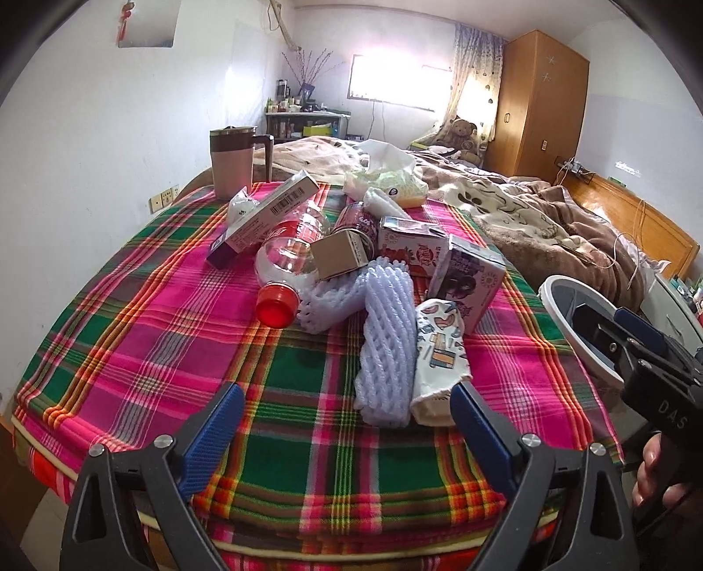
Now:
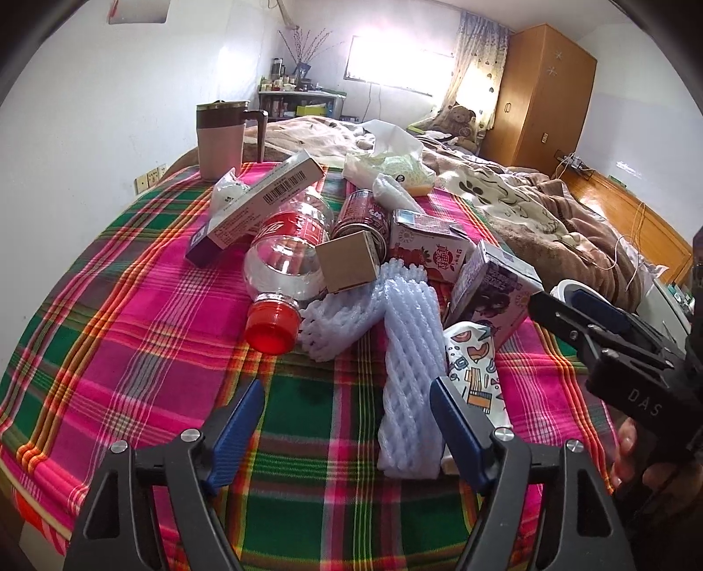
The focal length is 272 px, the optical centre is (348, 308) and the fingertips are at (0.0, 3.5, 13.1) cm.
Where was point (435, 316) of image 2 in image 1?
[407, 294]
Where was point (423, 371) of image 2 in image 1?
[393, 333]
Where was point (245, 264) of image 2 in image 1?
[256, 263]
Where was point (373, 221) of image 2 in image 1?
[361, 226]
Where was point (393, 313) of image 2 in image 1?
[371, 292]
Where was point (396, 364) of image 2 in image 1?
[372, 329]
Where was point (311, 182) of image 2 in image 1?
[309, 196]
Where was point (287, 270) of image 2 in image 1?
[292, 269]
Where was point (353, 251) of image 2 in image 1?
[339, 246]
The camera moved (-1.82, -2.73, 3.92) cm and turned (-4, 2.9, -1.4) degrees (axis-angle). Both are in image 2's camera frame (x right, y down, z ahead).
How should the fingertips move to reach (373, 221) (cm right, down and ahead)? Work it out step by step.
Match in image 1: (361, 226)
Lens distortion: small
Corrected for the turn = (361, 226) rotated by (4, -2.9, 1.4) degrees = (350, 205)
Disparity in x = 350 − 373 = -23 px
Pixels from centre = 350 − 348 = 2 px
Depth = (focal length × move right − pixels from centre × move ahead) / disparity = (272 × (-1.82) − 2 × 3.92) / (-23) = (-495.04 − 7.84) / (-23) = -502.88 / (-23) = 21.9 cm
Right of the camera ≈ 2.0 cm
Down from the camera ≈ -7.4 cm
Offset = (right, down, depth) − fingertips = (2.0, -7.4, 21.9) − (0.0, 3.5, 13.1) = (2.0, -10.9, 8.8) cm
Would closing now pinch that exact spot? no
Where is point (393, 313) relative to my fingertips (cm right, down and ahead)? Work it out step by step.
Match in image 1: (371, 292)
Lens distortion: small
Corrected for the turn = (371, 292) rotated by (4, -2.9, 1.4) degrees = (358, 273)
Disparity in y = 273 − 313 = -40 px
Pixels from centre = 273 − 308 = -35 px
Depth = (focal length × move down − pixels from centre × move ahead) / disparity = (272 × (-2.73) − (-35) × 3.92) / (-40) = (-742.56 − (-137.2)) / (-40) = -605.36 / (-40) = 15.1 cm
Right of the camera = (x − centre x) × depth / focal length = (393 − 348) × 15.1 / 272 = 2.5 cm
Down from the camera = (y − centre y) × depth / focal length = (313 − 308) × 15.1 / 272 = 0.3 cm
Offset = (right, down, depth) − fingertips = (2.5, 0.3, 15.1) − (0.0, 3.5, 13.1) = (2.5, -3.2, 2.0) cm
Would closing now pinch that exact spot? no
